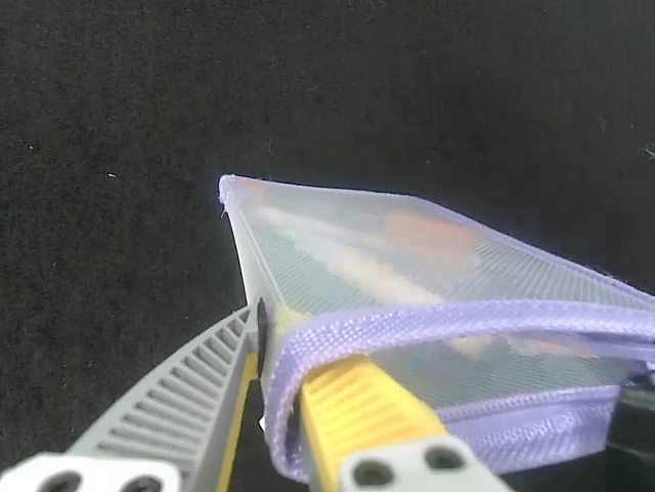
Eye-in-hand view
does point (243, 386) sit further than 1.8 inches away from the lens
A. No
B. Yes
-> B
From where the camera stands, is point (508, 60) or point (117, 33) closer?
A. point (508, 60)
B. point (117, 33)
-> B
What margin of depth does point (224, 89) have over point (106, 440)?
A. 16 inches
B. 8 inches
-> B
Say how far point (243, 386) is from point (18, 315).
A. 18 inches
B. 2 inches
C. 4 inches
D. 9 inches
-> D
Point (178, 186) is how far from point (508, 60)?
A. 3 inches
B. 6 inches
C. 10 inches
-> C
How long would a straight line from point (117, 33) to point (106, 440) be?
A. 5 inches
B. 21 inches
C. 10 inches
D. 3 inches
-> C
